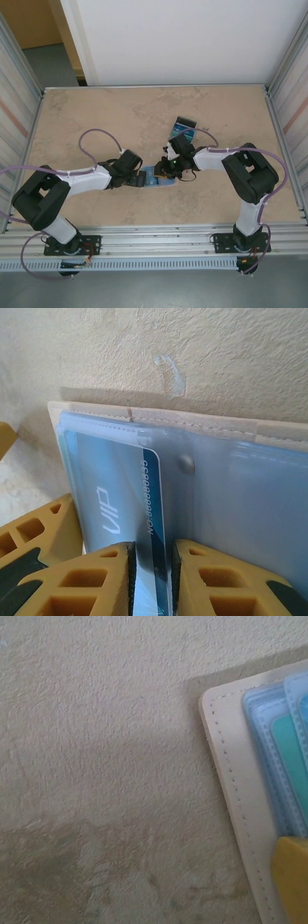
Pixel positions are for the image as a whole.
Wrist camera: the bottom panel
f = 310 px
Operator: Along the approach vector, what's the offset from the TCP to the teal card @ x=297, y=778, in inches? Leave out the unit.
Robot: 0.2
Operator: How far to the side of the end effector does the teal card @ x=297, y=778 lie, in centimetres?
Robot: right 5.2
